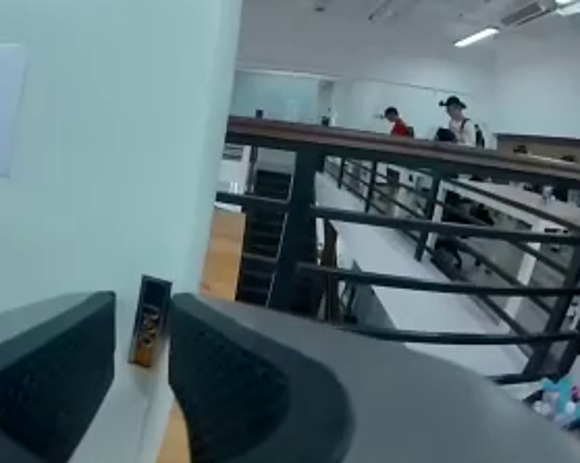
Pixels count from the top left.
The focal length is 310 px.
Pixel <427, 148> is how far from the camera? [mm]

In this image, the depth of pixel <427, 148> is roughly 924 millimetres.

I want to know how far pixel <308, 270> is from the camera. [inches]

Seen from the camera, pixel <308, 270> lies at a depth of 39.6 inches.

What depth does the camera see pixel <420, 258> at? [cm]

In camera coordinates, pixel <420, 258> has a depth of 276.9 centimetres.

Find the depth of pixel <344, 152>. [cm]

The range from the camera to pixel <344, 152> is 90.3 centimetres.

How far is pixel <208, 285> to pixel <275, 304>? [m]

Pixel <275, 304> lies at a distance from pixel <208, 285> of about 0.597 metres.

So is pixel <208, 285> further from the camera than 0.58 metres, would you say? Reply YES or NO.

NO.

